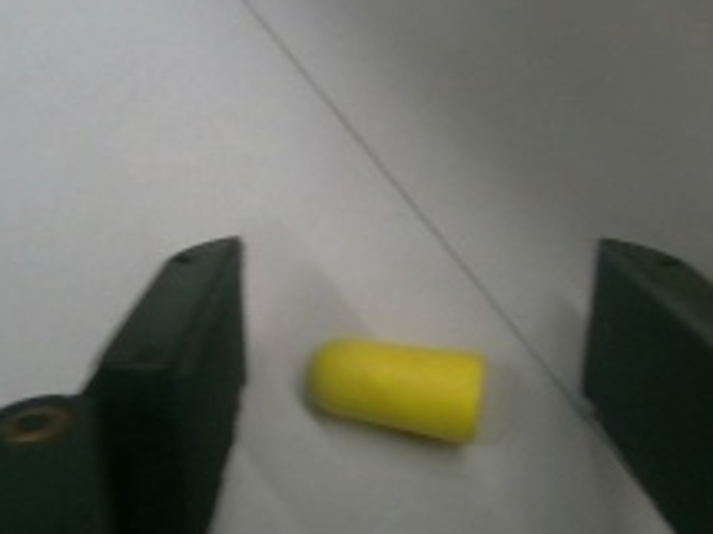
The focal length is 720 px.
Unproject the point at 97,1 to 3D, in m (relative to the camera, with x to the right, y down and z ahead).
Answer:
(-0.049, -0.051, 0.137)

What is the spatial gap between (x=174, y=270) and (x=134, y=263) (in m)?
0.035

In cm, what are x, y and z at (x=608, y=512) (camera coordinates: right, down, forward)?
(3.6, 3.5, 10.2)

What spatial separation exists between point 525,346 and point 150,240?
6.2 cm

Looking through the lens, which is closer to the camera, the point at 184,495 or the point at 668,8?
the point at 184,495

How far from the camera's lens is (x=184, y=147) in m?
0.125

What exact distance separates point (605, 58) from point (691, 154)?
0.078ft

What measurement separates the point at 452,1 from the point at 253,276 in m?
0.066

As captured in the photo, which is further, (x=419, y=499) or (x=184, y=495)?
(x=419, y=499)

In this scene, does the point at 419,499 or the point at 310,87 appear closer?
the point at 419,499

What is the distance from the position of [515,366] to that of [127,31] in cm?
9.3

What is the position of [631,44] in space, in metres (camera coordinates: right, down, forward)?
(0.051, -0.041, 0.133)

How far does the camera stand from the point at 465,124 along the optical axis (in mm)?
126

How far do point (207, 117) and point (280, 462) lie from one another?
6.1 cm

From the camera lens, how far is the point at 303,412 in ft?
0.353

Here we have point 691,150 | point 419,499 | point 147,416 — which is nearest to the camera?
point 147,416

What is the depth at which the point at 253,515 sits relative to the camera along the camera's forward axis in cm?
10.2

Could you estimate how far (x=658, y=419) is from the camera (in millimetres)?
78

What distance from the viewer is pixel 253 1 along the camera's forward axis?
0.136m

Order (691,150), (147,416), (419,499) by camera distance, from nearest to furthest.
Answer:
(147,416) < (419,499) < (691,150)

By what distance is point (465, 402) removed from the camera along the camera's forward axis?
96 millimetres

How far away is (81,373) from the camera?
0.110m

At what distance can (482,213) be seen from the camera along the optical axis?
0.393 feet
